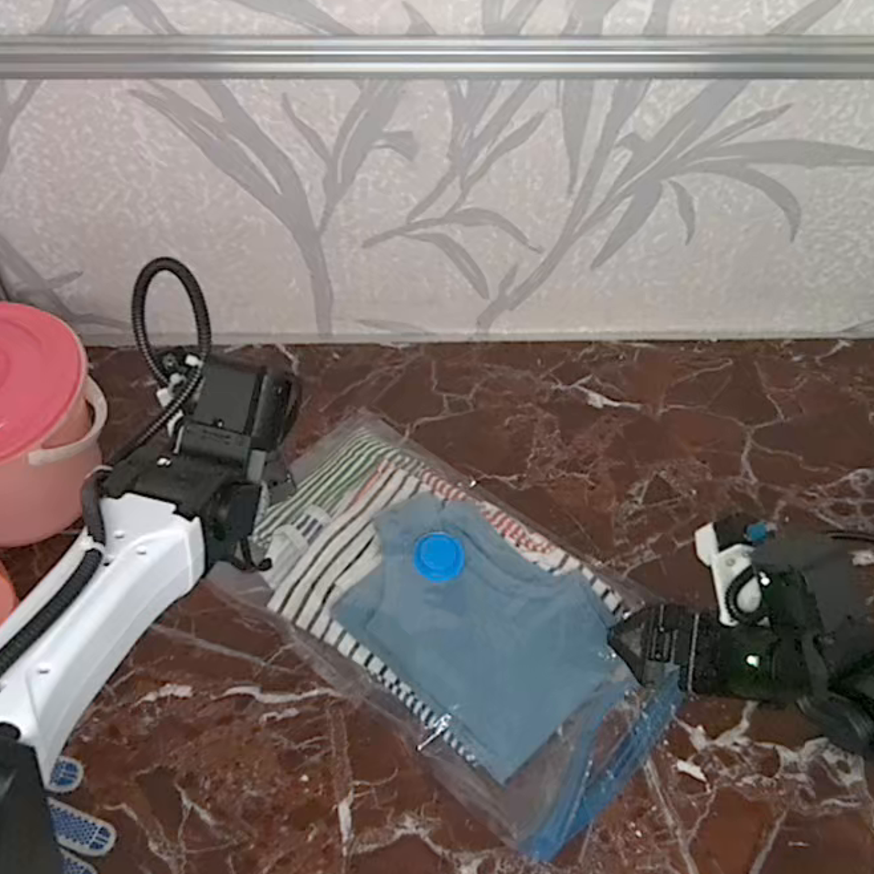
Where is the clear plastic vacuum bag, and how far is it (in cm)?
(476, 635), 91.6 cm
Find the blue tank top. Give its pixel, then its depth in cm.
(506, 651), 91.8 cm
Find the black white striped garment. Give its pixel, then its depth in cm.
(304, 570), 98.7 cm
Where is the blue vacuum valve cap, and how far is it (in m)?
(440, 557), 0.965 m
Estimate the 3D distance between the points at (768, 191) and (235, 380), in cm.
72.1
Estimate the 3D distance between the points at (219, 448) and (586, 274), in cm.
66.2
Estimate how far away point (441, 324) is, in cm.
125.7
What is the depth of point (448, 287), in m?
1.213
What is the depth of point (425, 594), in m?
0.958
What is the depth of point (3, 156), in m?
1.065
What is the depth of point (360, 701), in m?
0.923
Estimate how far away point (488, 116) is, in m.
1.036
